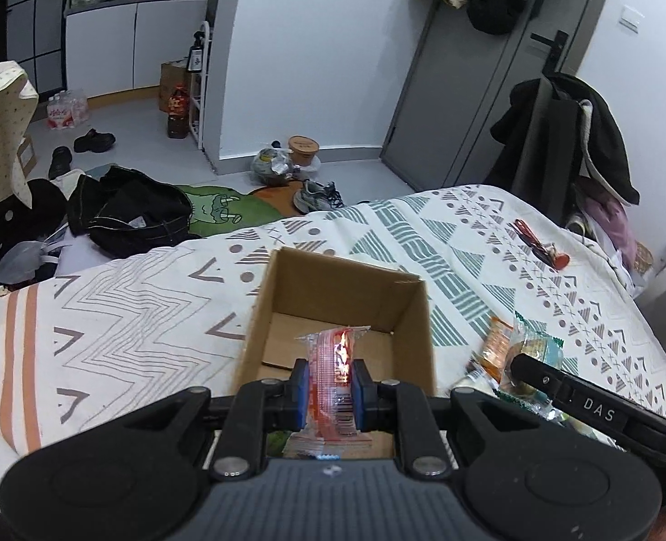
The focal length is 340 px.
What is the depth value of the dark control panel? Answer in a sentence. No dark control panel in view, so I can't say.
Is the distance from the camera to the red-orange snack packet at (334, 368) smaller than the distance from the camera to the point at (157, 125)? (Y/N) Y.
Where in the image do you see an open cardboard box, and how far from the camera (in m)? (418, 319), 0.317m
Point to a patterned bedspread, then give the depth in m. (129, 301), 0.340m
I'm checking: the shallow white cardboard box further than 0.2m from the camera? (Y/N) I'd need a view that shows the shallow white cardboard box, and this one doesn't.
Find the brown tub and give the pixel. (303, 149)
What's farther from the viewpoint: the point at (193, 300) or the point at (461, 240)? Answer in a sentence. The point at (461, 240), it's more distant.
